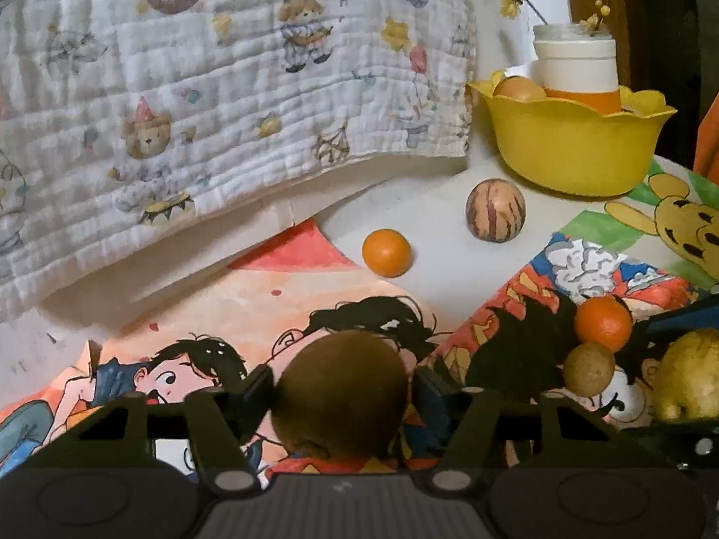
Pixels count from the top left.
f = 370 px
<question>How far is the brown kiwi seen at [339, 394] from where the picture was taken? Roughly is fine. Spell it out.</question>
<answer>One hundred thirty millimetres.</answer>
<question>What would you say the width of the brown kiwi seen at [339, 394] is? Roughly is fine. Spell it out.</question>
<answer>Fifty-three millimetres.</answer>
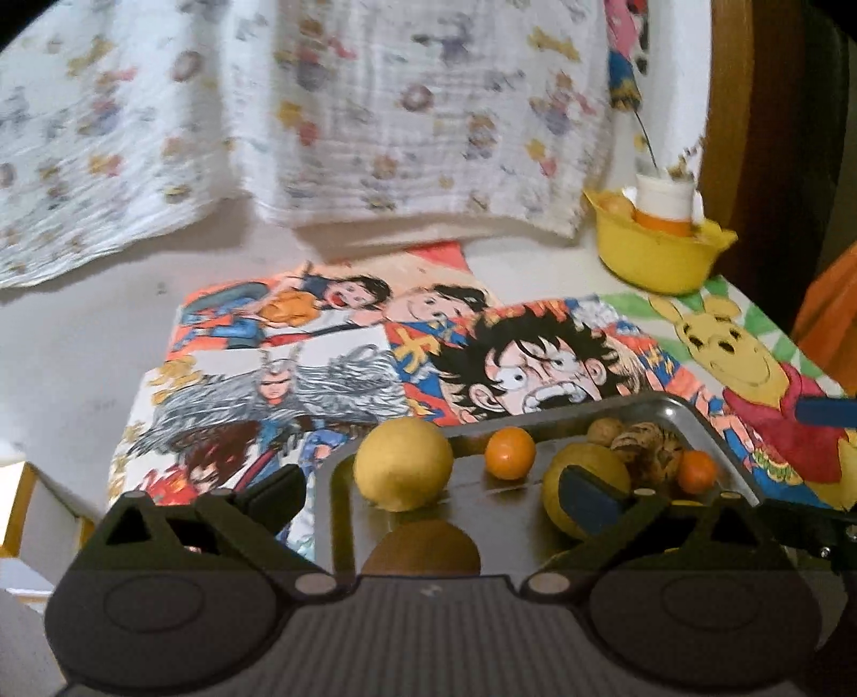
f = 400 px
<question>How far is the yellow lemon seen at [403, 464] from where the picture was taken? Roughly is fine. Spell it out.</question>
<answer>Two hundred eighteen millimetres.</answer>
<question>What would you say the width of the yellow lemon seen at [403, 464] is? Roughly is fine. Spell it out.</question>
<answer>Fifty-six millimetres.</answer>
